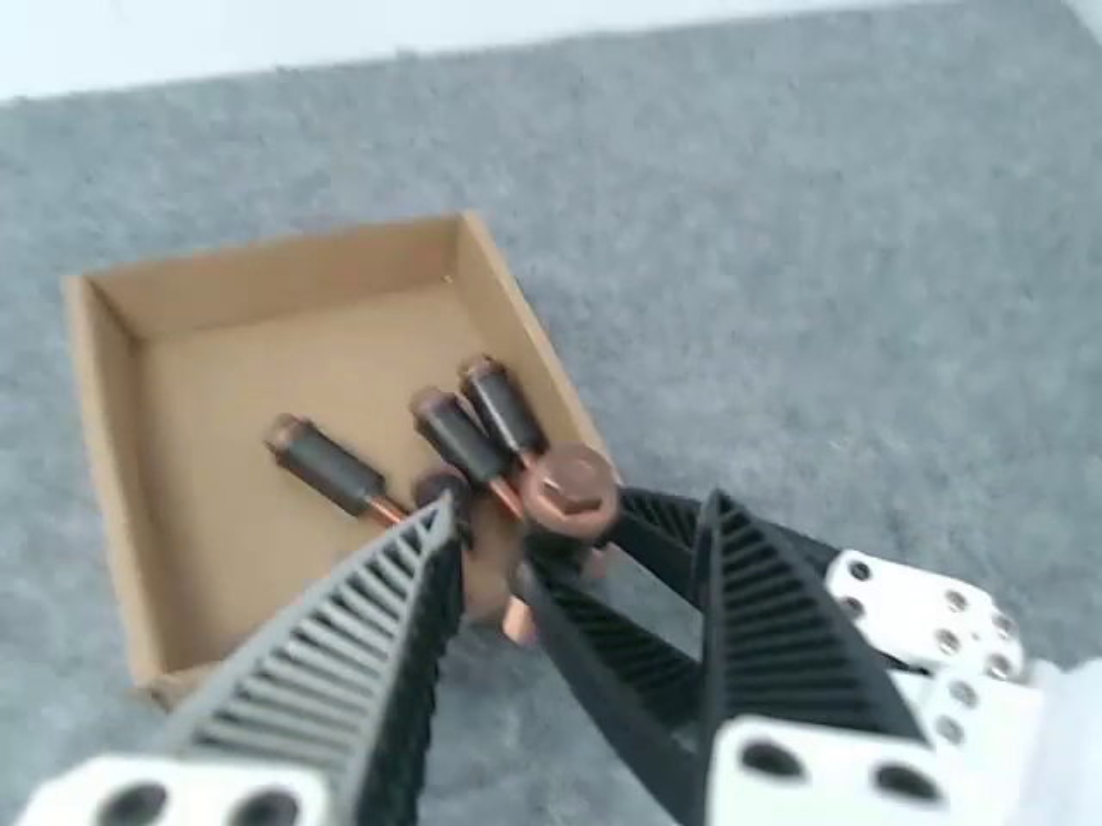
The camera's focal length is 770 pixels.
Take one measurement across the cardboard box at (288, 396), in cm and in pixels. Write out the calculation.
Real size ≈ 15.5 cm
Opposite edges: (99, 502), (509, 275)
Size in pixels = √((509 − 99)² + (502 − 275)²) = 469 px
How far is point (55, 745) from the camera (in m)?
0.224
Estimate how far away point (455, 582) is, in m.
0.118
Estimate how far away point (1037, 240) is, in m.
0.418
